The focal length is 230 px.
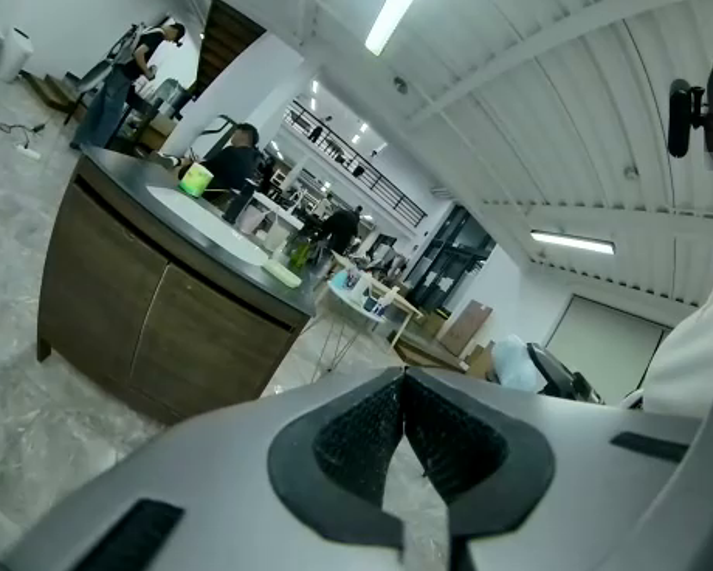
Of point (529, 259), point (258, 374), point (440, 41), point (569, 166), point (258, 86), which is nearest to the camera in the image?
point (258, 374)

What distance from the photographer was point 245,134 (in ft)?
6.26

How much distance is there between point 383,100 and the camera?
2.56 metres

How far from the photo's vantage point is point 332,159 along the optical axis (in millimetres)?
4476

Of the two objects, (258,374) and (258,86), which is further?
(258,86)

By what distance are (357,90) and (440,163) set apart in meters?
1.58

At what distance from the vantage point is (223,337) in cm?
60.7

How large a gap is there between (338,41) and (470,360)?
5596 mm

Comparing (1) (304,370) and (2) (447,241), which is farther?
(2) (447,241)

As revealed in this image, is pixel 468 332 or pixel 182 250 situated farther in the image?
pixel 468 332

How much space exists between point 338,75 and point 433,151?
5.570 ft

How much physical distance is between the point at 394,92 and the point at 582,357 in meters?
4.80

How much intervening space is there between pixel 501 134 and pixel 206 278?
274.6 cm

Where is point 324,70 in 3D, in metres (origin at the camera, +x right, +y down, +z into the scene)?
(-0.553, -2.824, 2.388)

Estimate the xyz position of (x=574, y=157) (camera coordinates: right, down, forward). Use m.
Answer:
(1.969, -1.135, 1.365)

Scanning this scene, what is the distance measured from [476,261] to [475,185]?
1756mm

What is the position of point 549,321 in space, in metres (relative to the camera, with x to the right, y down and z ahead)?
(3.286, 0.750, 3.241)

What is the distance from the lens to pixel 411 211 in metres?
4.70

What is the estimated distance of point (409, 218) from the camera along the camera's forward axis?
4.73 m

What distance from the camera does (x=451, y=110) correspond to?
2020 mm

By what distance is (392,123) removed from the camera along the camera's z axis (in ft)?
8.85

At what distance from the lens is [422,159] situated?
9.855 feet

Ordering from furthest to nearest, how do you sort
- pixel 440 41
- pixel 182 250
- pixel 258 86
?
pixel 258 86, pixel 440 41, pixel 182 250
